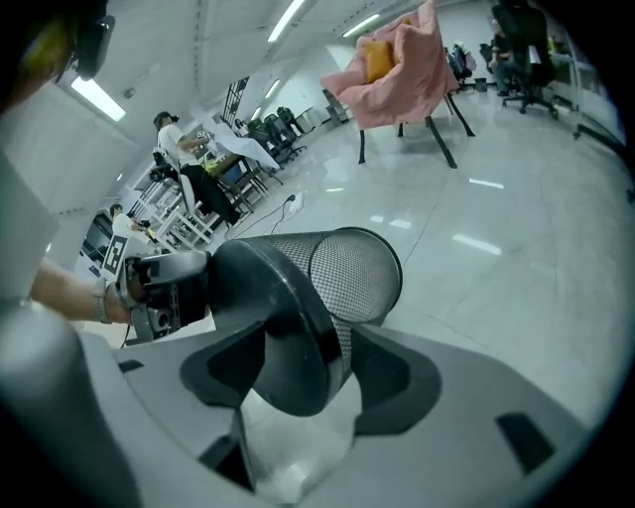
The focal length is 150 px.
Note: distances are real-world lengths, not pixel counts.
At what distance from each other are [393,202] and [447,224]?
230 millimetres

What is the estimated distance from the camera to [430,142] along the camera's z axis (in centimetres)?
65.6

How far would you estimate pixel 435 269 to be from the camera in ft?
0.992

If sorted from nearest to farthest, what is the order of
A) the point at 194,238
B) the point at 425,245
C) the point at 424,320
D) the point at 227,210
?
the point at 424,320, the point at 425,245, the point at 227,210, the point at 194,238

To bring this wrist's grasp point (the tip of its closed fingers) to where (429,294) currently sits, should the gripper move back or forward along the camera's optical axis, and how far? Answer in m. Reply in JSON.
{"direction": "forward", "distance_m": 0.173}

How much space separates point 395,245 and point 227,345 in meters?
0.466

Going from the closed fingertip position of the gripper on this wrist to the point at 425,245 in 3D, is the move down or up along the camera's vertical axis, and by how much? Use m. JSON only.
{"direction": "up", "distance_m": 0.072}

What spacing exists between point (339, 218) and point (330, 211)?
10.1 cm

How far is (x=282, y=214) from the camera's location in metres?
1.082

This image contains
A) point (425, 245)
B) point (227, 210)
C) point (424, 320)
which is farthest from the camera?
point (227, 210)

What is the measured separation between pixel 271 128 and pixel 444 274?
152.93 inches

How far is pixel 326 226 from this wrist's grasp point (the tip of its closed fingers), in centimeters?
59.6

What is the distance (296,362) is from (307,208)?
901mm

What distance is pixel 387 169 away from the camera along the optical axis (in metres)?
0.710

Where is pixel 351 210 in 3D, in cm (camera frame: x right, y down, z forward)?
(19.0, -18.7, 64.4)

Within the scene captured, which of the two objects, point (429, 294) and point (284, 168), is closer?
point (429, 294)

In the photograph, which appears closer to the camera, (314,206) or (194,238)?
(314,206)

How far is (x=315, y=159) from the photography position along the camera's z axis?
185.6 cm

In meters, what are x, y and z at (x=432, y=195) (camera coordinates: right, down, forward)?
(0.448, -0.207, 0.437)

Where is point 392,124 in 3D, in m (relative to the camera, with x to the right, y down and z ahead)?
(0.411, -0.633, 0.549)

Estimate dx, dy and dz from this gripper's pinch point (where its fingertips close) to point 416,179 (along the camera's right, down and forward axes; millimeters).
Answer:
(475, -375, 429)

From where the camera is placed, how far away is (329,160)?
1.436m

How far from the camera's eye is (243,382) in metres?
0.063

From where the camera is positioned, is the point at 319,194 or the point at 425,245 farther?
the point at 319,194

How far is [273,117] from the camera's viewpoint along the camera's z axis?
2.671 meters

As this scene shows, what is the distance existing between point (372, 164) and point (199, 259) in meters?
1.054

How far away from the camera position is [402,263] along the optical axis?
0.365 metres
